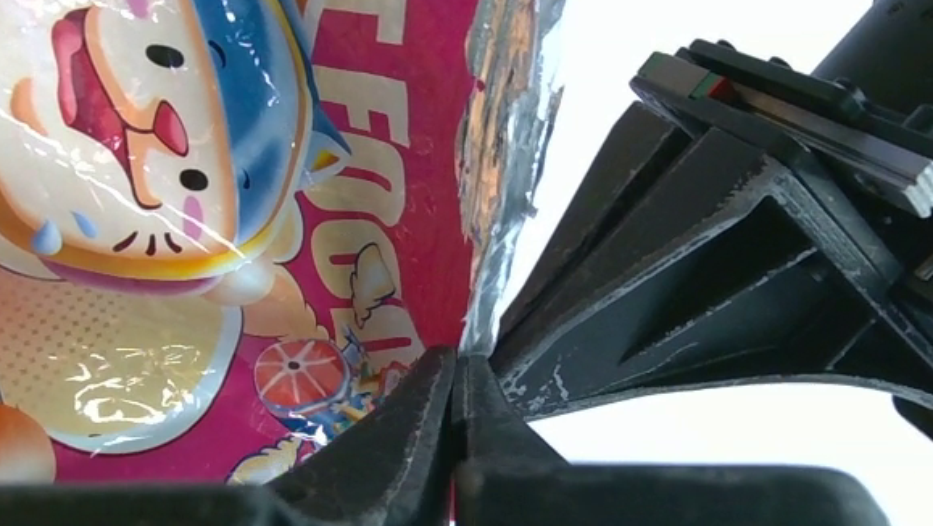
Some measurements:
Prompt: Does the cat food bag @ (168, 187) lie closer than 0.04 m to the tips of the claw? Return a boolean.
Response: false

